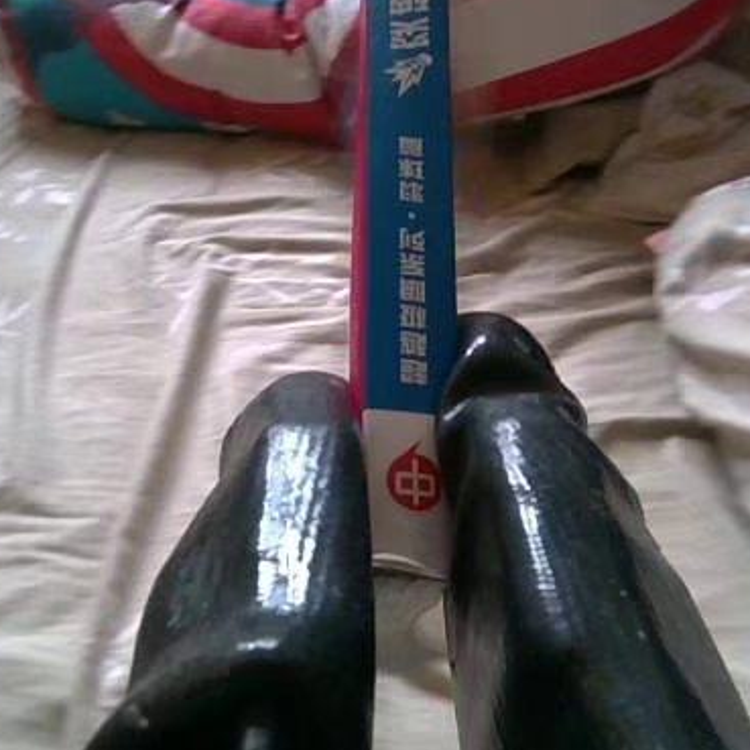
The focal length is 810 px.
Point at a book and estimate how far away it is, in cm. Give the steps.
Position in the image: (405, 181)
Edges: (354, 247), (454, 247)
Size in pixels = 454 - 354 = 100 px
Physical size ~ 1.2 cm
Distance = focal length * physical size / size in pixels = 810 * 1.2 / 100 = 9.7 cm
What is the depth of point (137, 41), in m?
0.92
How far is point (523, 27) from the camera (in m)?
0.72
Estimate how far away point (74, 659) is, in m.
0.46
